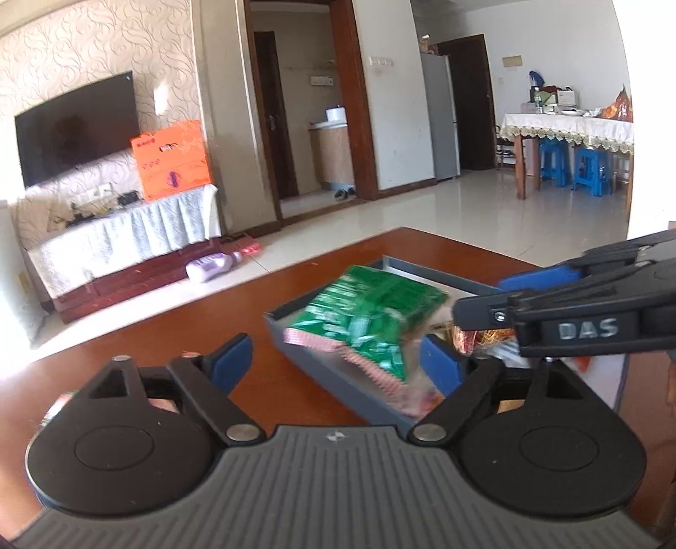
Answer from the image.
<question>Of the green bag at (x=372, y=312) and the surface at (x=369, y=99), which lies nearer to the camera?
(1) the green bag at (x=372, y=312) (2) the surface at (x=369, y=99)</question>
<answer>(1)</answer>
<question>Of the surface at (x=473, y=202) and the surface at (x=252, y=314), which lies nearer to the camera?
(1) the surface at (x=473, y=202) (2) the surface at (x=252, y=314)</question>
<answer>(2)</answer>
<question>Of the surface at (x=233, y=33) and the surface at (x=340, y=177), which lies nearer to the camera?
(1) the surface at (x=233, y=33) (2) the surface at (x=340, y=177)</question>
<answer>(1)</answer>
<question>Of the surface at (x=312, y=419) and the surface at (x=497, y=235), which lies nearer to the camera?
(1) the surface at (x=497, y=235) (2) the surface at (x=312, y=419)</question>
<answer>(2)</answer>
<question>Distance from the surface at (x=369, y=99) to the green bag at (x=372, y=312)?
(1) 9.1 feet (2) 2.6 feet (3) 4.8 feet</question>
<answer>(1)</answer>
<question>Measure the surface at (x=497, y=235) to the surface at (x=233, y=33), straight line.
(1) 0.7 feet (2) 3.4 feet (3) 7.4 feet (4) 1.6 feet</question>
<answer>(3)</answer>
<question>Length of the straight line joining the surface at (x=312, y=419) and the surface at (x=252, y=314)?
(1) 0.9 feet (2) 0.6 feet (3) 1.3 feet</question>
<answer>(2)</answer>
